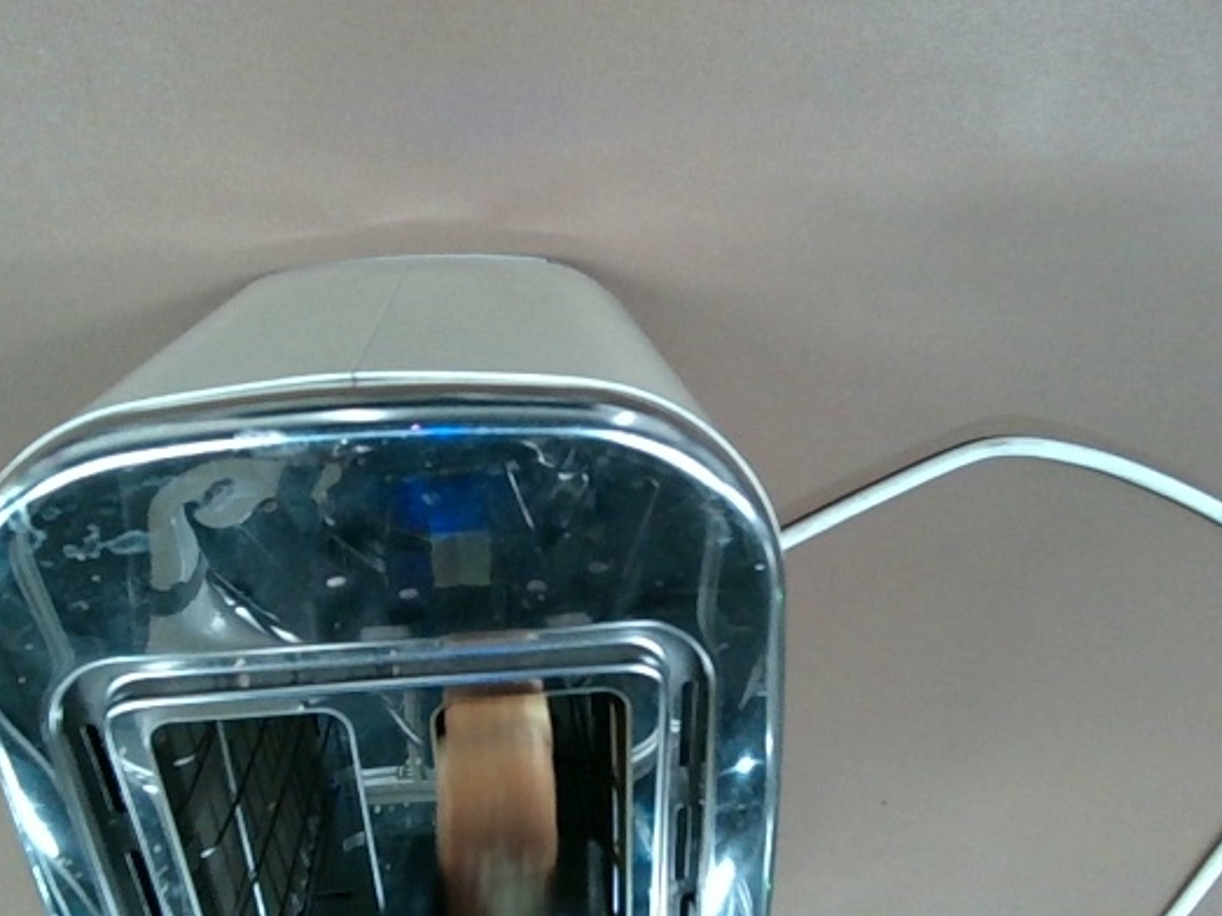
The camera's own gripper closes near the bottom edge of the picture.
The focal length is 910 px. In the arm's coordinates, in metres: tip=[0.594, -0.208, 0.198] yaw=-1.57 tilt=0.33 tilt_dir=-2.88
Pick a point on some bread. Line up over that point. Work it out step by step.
Bread: at (496, 797)
Spot straight below the gripper: (507, 893)
Error right in the picture ≈ -0.001 m
Error up in the picture ≈ 0.028 m
Picture right, in the arm's axes = (cos(yaw), sin(yaw)) = (cos(-1.57), sin(-1.57)) = (0.001, -1.000)
Picture up, in the arm's axes = (-sin(yaw), cos(yaw)) = (1.000, 0.001)
Move = error right × picture right + error up × picture up = -0.001 × (0.001, -1.000) + 0.028 × (1.000, 0.001) = (0.028, 0.001) m
Target = tip + move = (0.594, -0.208) + (0.028, 0.001) = (0.622, -0.207) m
Distance to move = √(0.028² + 0.001²) = 0.028 m
Lined up before moving (within 0.02 m)? 0.028 ≥ 0.02, so no
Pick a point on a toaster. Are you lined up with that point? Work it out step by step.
Toaster: at (377, 377)
Spot straight below the gripper: (507, 893)
Error right in the picture ≈ -0.017 m
Error up in the picture ≈ 0.088 m
Picture right, in the arm's axes = (cos(yaw), sin(yaw)) = (cos(-1.57), sin(-1.57)) = (0.001, -1.000)
Picture up, in the arm's axes = (-sin(yaw), cos(yaw)) = (1.000, 0.001)
Move = error right × picture right + error up × picture up = -0.017 × (0.001, -1.000) + 0.088 × (1.000, 0.001) = (0.088, 0.017) m
Target = tip + move = (0.594, -0.208) + (0.088, 0.017) = (0.682, -0.191) m
Distance to move = √(0.088² + 0.017²) = 0.090 m
Lined up (within 0.02 m)? 0.090 ≥ 0.02, so no
